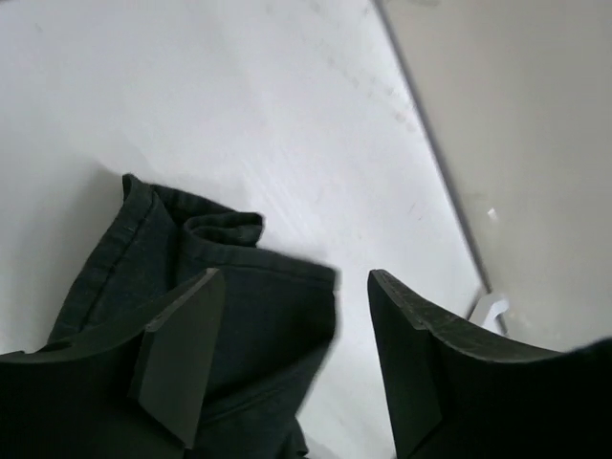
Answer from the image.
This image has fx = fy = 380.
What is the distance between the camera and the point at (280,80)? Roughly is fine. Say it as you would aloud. Twelve inches.
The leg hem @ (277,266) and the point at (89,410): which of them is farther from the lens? The leg hem @ (277,266).
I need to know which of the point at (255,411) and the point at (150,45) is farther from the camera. The point at (255,411).
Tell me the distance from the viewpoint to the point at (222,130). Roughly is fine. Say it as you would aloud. Ten inches.
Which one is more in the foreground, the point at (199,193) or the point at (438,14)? The point at (199,193).
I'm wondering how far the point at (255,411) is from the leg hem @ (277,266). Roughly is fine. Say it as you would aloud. Four inches.
